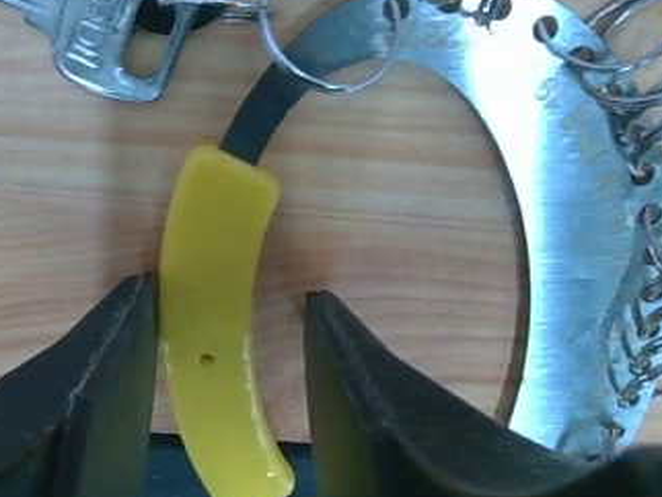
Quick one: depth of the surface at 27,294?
approximately 0.145 meters
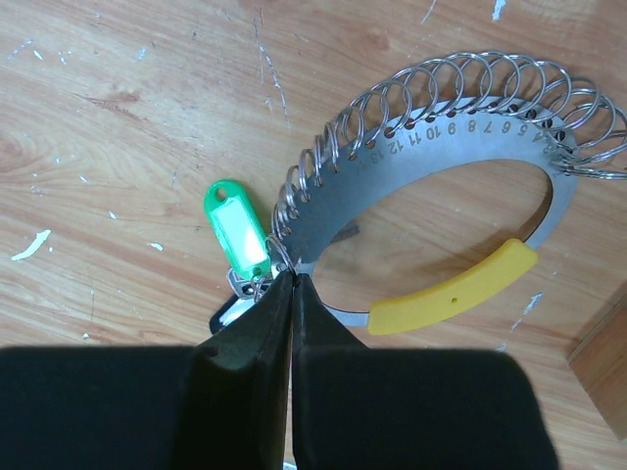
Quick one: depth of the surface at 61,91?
approximately 0.165 meters
